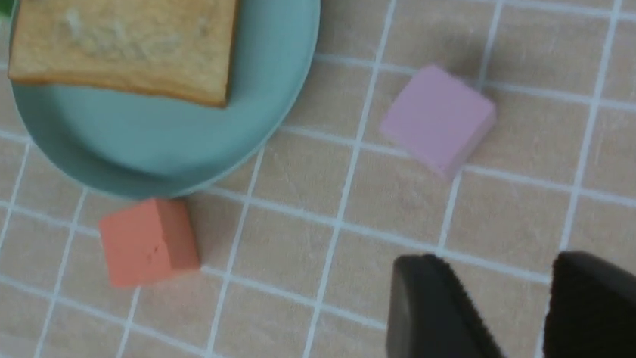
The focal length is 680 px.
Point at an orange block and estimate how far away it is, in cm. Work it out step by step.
Pixel: (147, 232)
Opposite edges: (104, 251), (192, 232)
Apparent size = sqrt((192 - 104)^2 + (251 - 232)^2) = 90 px
Physical size ≈ 4.6 cm
Distance from the camera = focal length * physical size / apparent size = 680 * 4.6 / 90 = 34.8 cm
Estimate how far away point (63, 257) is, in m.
0.390
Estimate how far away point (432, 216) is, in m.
0.319
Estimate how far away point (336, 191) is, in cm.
33.8
